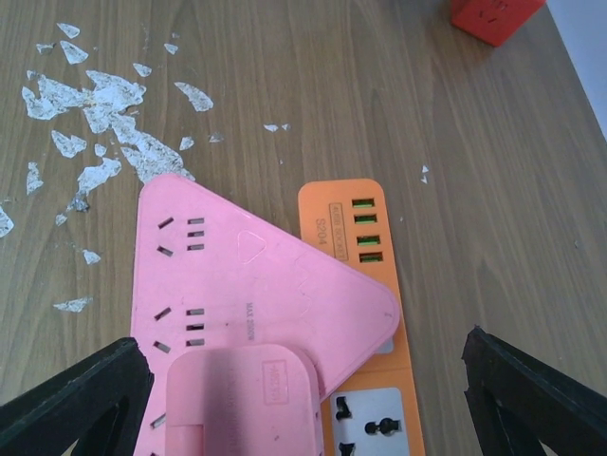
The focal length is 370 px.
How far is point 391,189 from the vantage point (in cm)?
27.0

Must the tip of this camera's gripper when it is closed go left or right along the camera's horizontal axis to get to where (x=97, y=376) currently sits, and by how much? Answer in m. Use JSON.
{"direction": "left", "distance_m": 0.041}

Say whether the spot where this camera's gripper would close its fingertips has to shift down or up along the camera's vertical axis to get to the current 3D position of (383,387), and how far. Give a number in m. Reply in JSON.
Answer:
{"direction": "down", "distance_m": 0.042}

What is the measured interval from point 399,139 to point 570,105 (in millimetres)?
248

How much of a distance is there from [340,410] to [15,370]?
0.14 metres

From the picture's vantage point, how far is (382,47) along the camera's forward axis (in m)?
0.32

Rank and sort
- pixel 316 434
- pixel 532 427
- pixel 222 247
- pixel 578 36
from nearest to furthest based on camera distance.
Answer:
pixel 532 427 → pixel 316 434 → pixel 222 247 → pixel 578 36

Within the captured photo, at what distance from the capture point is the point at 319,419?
0.13 metres

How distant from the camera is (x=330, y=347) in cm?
15.1

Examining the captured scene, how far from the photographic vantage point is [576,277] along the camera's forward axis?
309 millimetres

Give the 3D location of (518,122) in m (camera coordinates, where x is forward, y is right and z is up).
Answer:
(0.354, 0.205, 0.103)

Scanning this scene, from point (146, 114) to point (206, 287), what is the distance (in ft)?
0.41

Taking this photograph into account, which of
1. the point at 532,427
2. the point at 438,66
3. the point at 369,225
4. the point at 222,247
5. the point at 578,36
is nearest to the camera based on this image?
the point at 532,427

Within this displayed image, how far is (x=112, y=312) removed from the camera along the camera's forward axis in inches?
7.14

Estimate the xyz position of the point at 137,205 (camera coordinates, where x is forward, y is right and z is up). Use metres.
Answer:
(0.203, -0.092, 0.013)

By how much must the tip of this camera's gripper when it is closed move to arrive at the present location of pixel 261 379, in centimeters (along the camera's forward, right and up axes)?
(3.4, -1.6, -1.9)

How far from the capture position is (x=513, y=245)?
29.5 centimetres

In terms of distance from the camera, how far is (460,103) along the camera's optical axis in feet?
1.09

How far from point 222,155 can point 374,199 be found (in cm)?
9.8

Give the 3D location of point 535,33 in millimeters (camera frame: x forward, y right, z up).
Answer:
(424, 266, 226)

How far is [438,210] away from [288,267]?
162mm

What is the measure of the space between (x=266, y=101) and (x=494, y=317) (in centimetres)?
22.3

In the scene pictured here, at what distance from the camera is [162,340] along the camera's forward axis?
0.15 metres

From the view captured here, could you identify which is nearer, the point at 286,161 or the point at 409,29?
the point at 286,161

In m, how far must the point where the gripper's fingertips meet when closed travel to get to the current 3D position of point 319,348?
0.06

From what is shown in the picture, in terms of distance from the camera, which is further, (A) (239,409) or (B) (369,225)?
(B) (369,225)

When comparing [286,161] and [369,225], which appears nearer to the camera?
[369,225]
